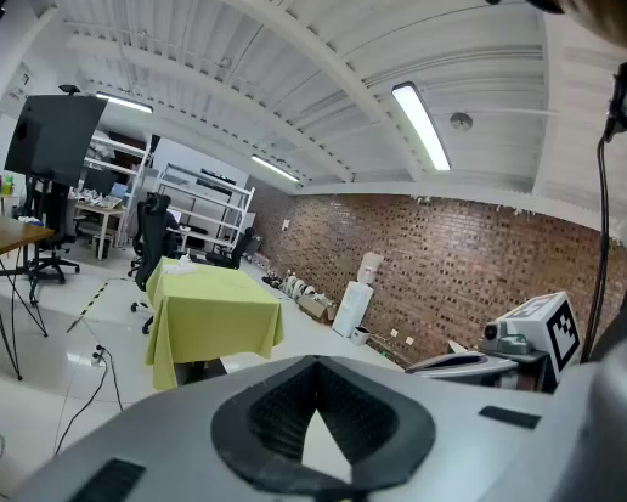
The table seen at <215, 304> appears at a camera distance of seventy-five centimetres.
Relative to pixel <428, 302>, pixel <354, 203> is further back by one hundred forty-one centimetres.
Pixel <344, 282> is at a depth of three hundred twenty-one centimetres.
